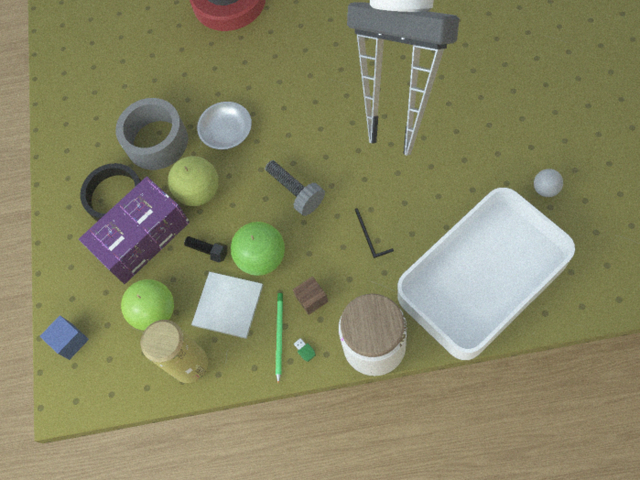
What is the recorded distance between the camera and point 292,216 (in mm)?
1067

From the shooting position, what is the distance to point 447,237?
38.93 inches

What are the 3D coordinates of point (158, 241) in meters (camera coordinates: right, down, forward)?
(-0.232, 0.002, 1.046)

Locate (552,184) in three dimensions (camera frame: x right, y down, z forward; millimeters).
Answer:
(323, -77, 1007)

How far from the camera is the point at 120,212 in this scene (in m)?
1.027

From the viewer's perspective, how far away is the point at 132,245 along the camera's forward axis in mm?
1005

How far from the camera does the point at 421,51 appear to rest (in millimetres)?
1156

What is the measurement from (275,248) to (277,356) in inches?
5.78

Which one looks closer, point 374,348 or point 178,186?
point 374,348

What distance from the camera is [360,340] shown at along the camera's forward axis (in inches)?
34.38

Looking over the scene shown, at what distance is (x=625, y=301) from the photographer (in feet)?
3.187

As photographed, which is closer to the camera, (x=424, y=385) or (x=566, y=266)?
(x=566, y=266)

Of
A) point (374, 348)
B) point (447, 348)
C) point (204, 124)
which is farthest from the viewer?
point (204, 124)

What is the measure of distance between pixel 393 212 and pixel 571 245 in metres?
0.250

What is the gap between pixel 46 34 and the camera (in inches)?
48.97

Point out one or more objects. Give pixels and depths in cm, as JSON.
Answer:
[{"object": "block", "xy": [64, 337], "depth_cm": 98.8}, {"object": "ball", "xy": [548, 182], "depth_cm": 100.7}, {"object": "jar", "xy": [373, 334], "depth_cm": 87.4}, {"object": "USB stick", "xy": [305, 350], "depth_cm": 97.9}]

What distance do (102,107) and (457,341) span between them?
0.672m

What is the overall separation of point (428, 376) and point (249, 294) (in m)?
0.762
